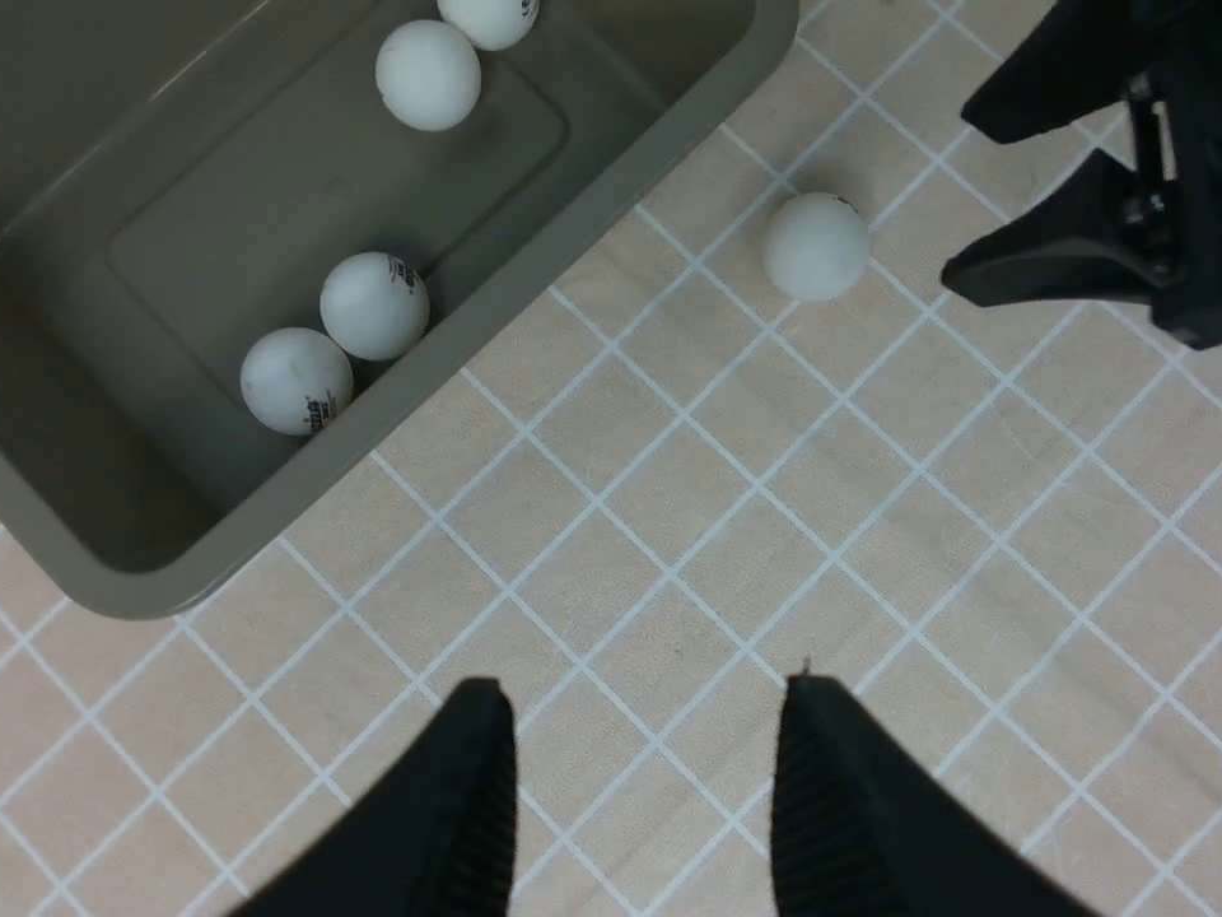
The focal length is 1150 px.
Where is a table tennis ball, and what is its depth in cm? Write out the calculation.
Pixel: (429, 78)
Edges: (376, 76), (480, 76)
Size in the image = 480 - 376 = 104 px
Physical size ≈ 3.9 cm
Distance = focal length · physical size / size in the image = 1150 · 3.9 / 104 = 43.1 cm
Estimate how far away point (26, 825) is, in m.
0.430
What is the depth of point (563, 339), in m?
0.454
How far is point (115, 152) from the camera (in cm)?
47.1
